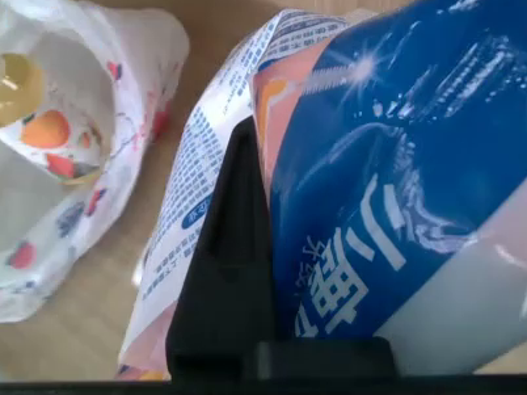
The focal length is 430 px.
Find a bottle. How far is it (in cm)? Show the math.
Pixel: (17, 104)
Edges: (0, 138), (45, 78)
Apparent size = sqrt((45 - 0)^2 + (138 - 78)^2) = 75 px
Actual size: about 6.3 cm
Depth = focal length * actual size / apparent size = 430 * 6.3 / 75 = 36.1 cm
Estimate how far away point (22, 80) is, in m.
0.340
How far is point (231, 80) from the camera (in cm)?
12.8
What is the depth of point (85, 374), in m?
0.364
